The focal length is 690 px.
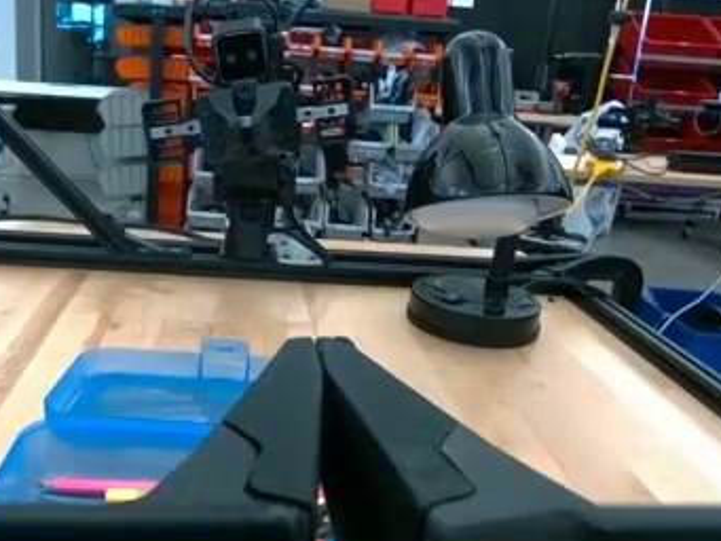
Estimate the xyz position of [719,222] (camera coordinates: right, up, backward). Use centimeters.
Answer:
(195.1, 27.1, -414.1)

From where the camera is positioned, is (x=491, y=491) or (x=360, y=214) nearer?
(x=491, y=491)

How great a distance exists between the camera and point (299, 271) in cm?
77.6

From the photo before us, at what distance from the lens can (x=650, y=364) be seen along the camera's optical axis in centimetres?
67.4

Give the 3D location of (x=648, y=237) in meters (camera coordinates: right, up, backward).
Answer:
(1.553, 0.187, -4.075)

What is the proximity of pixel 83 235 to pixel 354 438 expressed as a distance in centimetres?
76.4

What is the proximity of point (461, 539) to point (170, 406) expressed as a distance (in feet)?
1.50

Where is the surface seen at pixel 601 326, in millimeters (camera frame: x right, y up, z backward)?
(240, -56, -751)

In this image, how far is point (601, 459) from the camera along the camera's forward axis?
1.629 ft

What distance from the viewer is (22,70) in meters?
4.28

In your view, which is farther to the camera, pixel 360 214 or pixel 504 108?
pixel 360 214

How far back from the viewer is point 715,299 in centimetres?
287.0

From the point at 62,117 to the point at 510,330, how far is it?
10.549 feet

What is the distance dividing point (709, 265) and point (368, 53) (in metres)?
2.35

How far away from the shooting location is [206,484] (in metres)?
0.06

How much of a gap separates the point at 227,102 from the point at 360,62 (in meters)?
1.71

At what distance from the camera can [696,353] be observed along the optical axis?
2.58 meters

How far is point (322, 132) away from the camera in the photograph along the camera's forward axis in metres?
0.62

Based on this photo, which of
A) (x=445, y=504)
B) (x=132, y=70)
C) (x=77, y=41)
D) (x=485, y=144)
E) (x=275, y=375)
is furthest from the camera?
(x=77, y=41)

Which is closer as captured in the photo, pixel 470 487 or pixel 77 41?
pixel 470 487

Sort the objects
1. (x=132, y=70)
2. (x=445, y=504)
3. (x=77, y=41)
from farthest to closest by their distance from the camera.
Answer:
(x=77, y=41)
(x=132, y=70)
(x=445, y=504)

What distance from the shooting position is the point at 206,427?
39.6 centimetres

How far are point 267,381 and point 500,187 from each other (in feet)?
1.51
